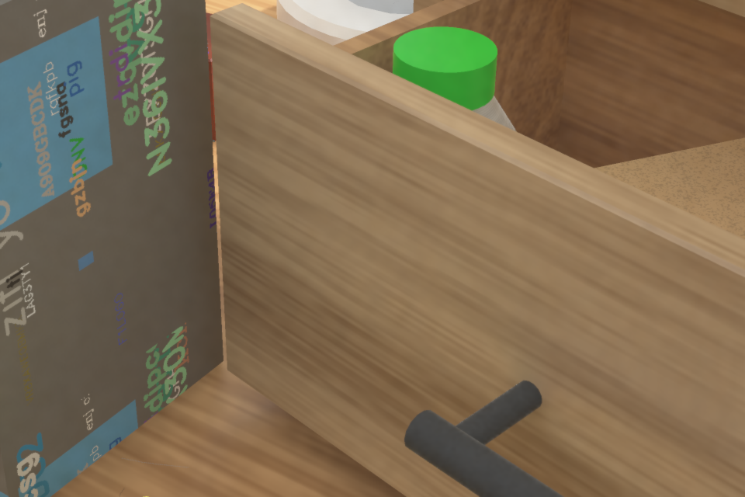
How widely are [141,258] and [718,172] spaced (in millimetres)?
176

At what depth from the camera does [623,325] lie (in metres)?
0.328

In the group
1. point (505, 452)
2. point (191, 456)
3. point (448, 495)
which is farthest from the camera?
point (191, 456)

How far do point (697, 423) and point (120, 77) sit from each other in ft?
0.609

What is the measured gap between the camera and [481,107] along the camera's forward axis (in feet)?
1.350

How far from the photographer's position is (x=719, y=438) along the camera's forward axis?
320 mm

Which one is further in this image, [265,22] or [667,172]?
[667,172]

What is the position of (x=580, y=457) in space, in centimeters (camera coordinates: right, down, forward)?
(5.2, 5.2, 35.7)

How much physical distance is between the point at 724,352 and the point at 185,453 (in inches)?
8.11

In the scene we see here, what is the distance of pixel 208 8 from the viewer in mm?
741

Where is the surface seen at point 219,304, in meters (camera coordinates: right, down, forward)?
(-0.052, 0.019, 0.481)

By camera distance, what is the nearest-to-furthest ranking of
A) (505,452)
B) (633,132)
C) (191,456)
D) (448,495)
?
(505,452) → (448,495) → (191,456) → (633,132)

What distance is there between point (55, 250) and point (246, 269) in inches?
2.42

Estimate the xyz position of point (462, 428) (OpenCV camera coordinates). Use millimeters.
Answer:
(22, 43, 345)

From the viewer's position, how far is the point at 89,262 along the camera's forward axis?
41.7cm

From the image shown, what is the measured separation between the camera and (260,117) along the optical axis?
400mm

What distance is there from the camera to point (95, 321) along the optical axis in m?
0.428

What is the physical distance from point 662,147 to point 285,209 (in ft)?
0.524

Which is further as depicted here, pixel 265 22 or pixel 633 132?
pixel 633 132

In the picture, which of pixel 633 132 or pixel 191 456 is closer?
pixel 191 456

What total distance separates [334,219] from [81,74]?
0.259ft

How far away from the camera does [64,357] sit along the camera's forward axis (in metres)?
0.422

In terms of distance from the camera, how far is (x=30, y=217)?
0.389 m
